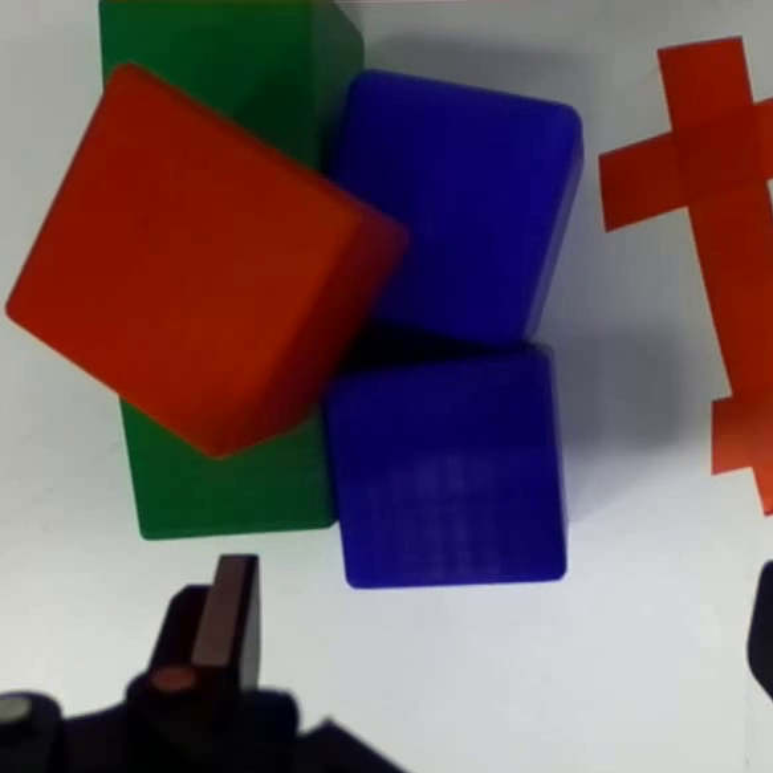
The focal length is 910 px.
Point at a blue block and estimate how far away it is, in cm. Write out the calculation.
Location: (454, 157)
Opposite edges: (420, 328), (472, 88)
Span in the image = √((472 − 420)² + (328 − 88)²) = 246 px
Real span ≈ 4.9 cm
Depth = focal length × real span ÷ span in the image = 910 × 4.9 ÷ 246 = 18.1 cm
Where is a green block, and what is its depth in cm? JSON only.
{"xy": [260, 57], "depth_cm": 19.3}
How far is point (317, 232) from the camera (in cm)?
14.6
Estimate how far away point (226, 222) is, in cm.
15.0
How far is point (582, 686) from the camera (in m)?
0.247
